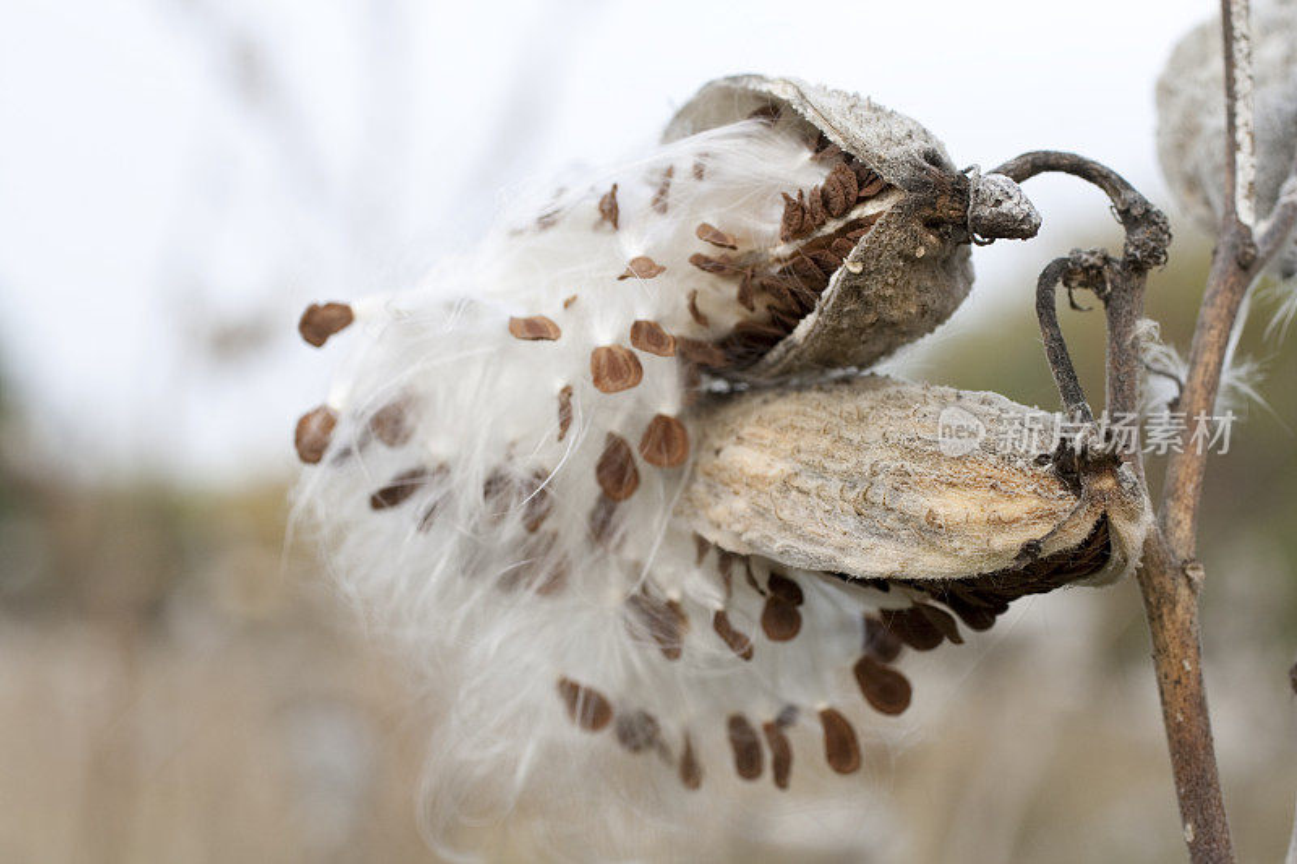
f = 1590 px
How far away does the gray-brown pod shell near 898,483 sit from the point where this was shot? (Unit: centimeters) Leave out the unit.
21.9

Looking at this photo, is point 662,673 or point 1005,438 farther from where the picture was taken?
point 662,673

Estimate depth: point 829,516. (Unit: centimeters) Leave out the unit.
22.5

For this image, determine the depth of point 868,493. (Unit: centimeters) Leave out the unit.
22.2

